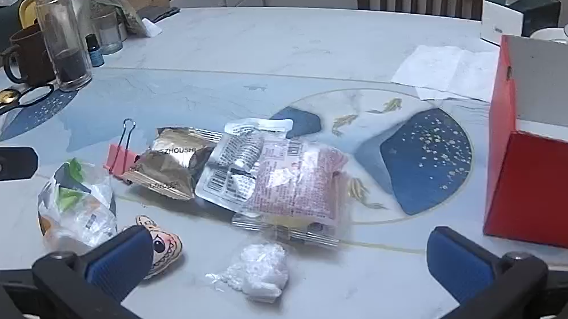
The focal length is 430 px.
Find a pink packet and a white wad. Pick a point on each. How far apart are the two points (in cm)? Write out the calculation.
Pink packet: at (301, 186), depth ≈ 33.1 cm
White wad: at (259, 271), depth ≈ 30.4 cm
Offset in the image plane ≈ 6.9 cm
Depth offset = 33.1 - 30.4 = 2.7 cm
Distance = √(offset in the image plane² + depth offset²) = √(6.9² + 2.7²) = 7.4 cm
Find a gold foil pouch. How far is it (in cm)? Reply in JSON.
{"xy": [176, 163], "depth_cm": 40.5}
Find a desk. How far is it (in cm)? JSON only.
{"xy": [278, 36], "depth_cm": 75.4}
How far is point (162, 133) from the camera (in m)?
0.434
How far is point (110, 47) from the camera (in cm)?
78.8
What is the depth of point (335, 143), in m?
0.471
